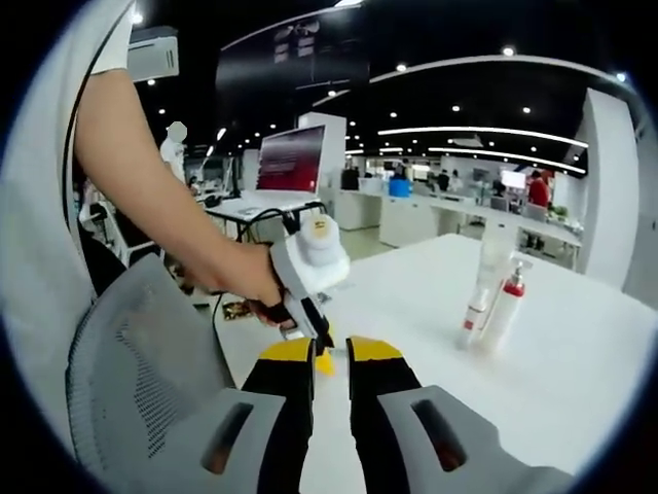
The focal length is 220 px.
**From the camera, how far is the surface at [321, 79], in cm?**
Its depth is about 50.0 cm.

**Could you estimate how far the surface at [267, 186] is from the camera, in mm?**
Looks like 770 mm.

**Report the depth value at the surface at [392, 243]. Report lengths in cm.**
Approximately 318.3 cm.

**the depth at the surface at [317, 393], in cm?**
23.3 cm from the camera.

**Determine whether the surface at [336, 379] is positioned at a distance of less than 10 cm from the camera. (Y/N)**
N

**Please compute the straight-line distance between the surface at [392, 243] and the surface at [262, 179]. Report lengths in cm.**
Looks like 267.7 cm.

